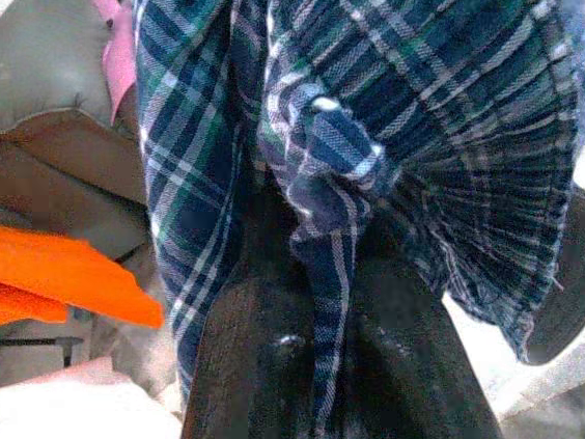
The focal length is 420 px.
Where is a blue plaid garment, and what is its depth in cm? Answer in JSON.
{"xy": [399, 80], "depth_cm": 6.3}
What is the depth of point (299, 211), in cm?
6.4
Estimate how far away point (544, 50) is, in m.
0.059
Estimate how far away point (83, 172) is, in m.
0.836
